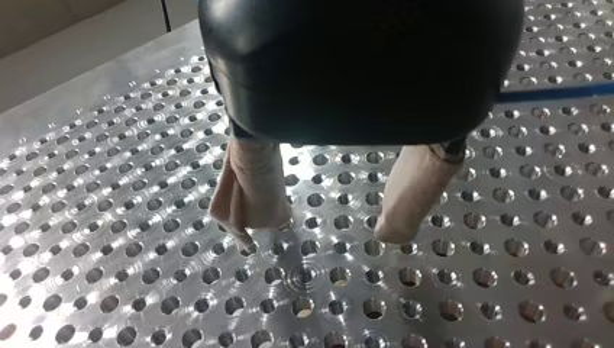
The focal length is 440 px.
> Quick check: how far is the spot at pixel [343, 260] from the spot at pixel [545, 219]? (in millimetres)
87 mm.
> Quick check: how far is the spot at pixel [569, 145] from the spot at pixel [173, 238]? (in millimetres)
195 mm.
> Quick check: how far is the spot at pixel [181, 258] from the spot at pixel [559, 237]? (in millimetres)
162 mm.
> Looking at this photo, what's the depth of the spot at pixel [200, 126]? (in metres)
0.269 m.
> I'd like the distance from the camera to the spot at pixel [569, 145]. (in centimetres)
21.1 cm.
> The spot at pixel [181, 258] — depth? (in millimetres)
202 mm.
